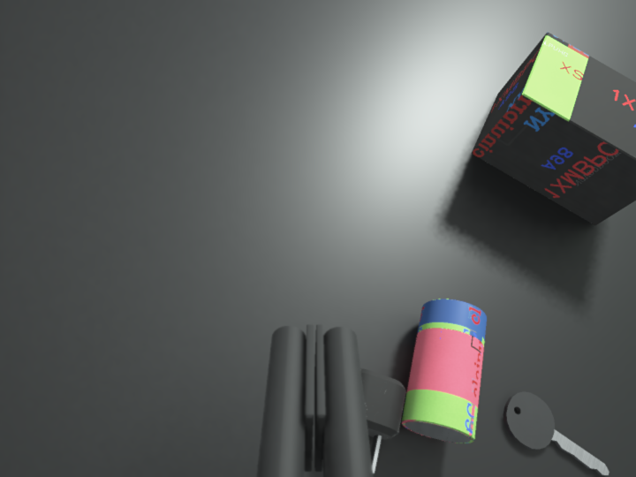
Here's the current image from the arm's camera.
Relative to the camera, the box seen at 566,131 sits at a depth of 11.1 in.
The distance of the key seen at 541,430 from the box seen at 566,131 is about 6.7 in.
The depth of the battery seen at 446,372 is 8.6 in.
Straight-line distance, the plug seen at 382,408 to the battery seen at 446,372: 1.3 in.
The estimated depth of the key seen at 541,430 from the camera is 9.8 in.
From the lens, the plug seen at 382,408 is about 8.4 in away.
